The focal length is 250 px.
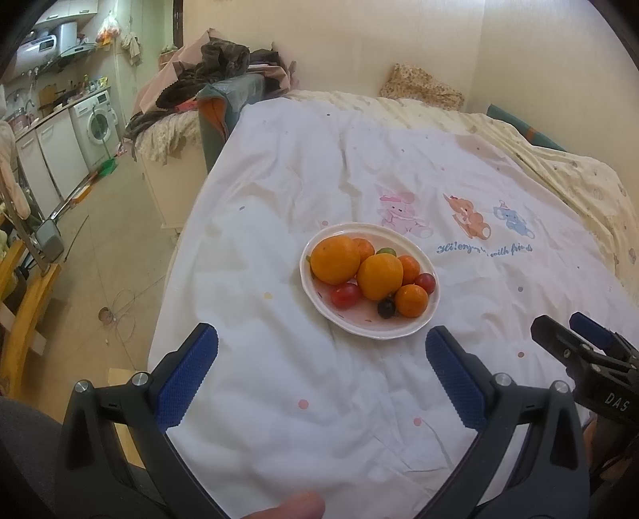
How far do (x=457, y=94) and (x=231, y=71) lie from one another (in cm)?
157.6

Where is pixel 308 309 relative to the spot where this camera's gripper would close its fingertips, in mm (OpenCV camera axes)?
(-14, 27, 155)

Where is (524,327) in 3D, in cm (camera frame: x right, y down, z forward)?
(33.1, 11.6, 28.4)

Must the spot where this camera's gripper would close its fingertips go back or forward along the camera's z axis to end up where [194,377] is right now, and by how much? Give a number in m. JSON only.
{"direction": "back", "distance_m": 0.050}

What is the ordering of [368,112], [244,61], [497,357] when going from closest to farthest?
[497,357] → [244,61] → [368,112]

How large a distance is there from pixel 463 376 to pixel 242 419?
198mm

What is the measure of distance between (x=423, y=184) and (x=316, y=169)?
25.0 centimetres

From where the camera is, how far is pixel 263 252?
32.7 centimetres

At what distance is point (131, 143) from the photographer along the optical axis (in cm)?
55.8

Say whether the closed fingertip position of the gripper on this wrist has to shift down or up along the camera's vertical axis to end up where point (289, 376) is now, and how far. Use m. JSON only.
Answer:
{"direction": "down", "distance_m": 0.086}

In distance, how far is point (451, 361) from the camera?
0.080 meters

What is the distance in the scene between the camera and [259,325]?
0.254 m

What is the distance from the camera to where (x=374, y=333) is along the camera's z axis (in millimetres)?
263

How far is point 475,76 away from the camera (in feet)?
3.930

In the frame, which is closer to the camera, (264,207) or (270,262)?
(270,262)

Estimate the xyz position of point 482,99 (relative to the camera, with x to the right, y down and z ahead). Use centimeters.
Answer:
(121.4, -118.4, 127.0)

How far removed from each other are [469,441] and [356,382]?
15.2cm

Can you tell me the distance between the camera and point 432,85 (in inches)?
49.69

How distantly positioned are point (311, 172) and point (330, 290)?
0.285 metres

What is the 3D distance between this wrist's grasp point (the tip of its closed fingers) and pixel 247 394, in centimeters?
13.8

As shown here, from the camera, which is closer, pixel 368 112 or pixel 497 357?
pixel 497 357

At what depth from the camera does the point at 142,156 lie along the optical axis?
0.587 meters

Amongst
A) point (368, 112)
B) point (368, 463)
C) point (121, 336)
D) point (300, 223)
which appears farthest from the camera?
point (368, 112)

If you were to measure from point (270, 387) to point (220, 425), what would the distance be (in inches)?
2.56

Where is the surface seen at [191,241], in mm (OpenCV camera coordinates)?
(-205, -24, 351)

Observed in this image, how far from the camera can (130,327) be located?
0.708 metres

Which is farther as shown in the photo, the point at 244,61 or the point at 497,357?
the point at 244,61
